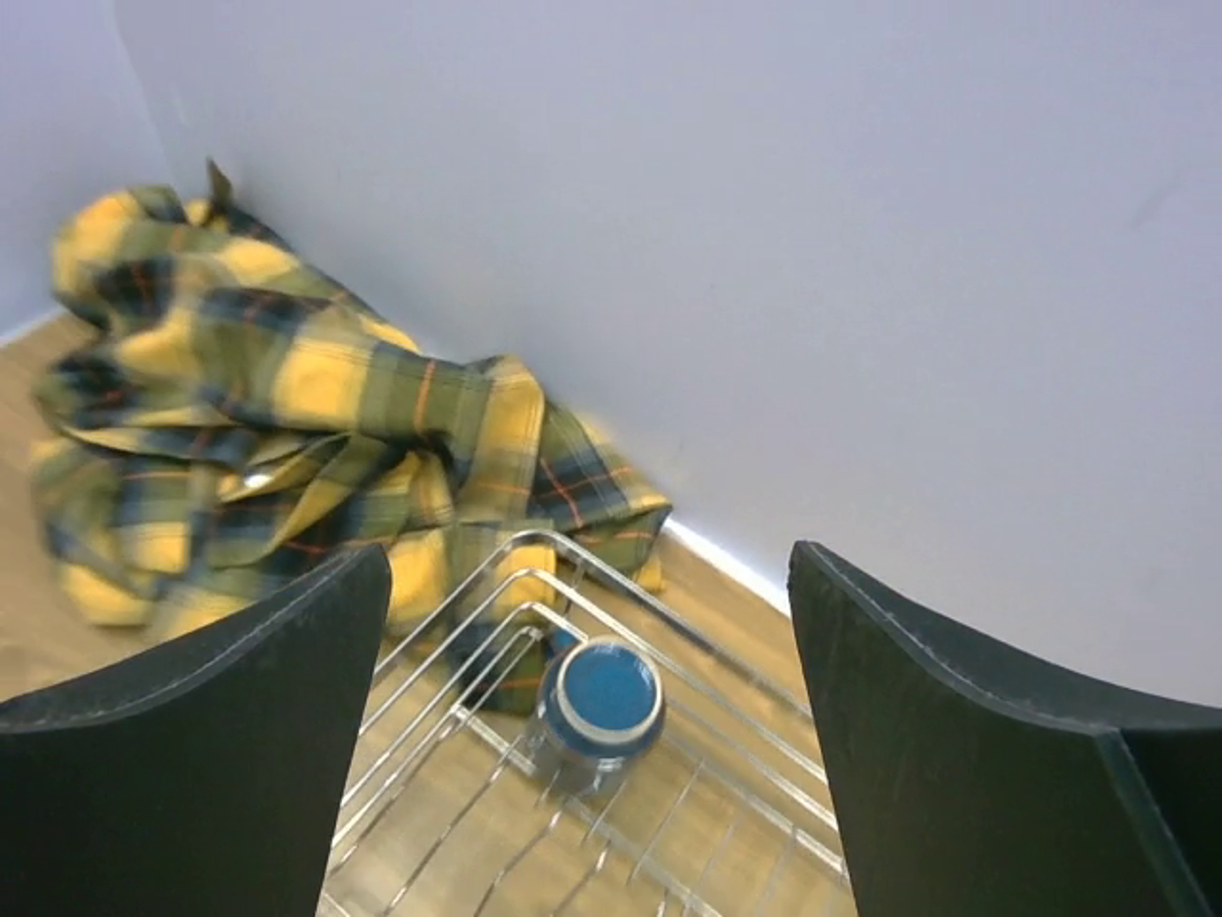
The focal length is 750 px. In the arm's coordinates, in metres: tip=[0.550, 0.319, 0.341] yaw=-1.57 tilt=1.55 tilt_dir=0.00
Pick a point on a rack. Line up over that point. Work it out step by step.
Rack: at (718, 826)
Where the gripper would land: (519, 876)
Error right in the picture ≈ 0.111 m
Error up in the picture ≈ 0.027 m
Picture right, in the arm's axes = (cos(yaw), sin(yaw)) = (cos(-1.57), sin(-1.57)) = (0.001, -1.000)
Picture up, in the arm's axes = (-sin(yaw), cos(yaw)) = (1.000, 0.001)
Move = error right × picture right + error up × picture up = 0.111 × (0.001, -1.000) + 0.027 × (1.000, 0.001) = (0.027, -0.111) m
Goal = tip + move = (0.550, 0.319) + (0.027, -0.111) = (0.577, 0.208) m
Distance to move = √(0.027² + (-0.111)²) = 0.114 m
Already lined up (within 0.02 m)? 0.114 ≥ 0.02, so no
